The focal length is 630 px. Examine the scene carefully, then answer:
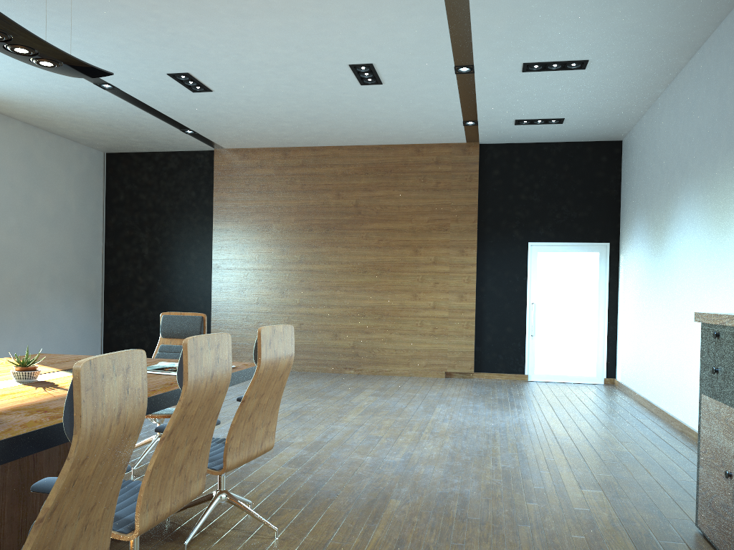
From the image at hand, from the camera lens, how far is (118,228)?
11229 millimetres

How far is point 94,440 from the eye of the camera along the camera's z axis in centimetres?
158

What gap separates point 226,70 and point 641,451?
5648 mm

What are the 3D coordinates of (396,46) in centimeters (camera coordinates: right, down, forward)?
(28, -251, 616)

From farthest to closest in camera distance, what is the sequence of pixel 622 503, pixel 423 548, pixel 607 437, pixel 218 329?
pixel 218 329 → pixel 607 437 → pixel 622 503 → pixel 423 548

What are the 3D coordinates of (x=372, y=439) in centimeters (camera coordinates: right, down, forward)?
(5, 121, 568)

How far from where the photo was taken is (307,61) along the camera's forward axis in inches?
260

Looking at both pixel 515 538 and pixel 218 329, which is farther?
pixel 218 329

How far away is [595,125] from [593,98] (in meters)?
1.27

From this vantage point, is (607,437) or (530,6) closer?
(530,6)

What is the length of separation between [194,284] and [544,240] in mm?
5867

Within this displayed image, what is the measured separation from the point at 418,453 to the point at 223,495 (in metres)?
2.15

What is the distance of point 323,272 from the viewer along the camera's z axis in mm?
10416

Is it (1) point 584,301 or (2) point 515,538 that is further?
(1) point 584,301

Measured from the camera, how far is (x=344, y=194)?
10340 millimetres

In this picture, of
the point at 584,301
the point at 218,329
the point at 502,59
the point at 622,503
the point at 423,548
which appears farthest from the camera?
the point at 218,329

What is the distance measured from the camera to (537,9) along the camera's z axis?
17.4 feet

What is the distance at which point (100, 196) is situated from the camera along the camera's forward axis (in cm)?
1118

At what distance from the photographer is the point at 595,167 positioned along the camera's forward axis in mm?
9690

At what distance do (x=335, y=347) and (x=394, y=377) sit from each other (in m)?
1.13

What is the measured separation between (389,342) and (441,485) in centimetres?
591

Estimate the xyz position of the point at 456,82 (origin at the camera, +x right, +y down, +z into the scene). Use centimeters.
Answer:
(102, -251, 718)

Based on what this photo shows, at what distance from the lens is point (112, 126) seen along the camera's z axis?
942cm
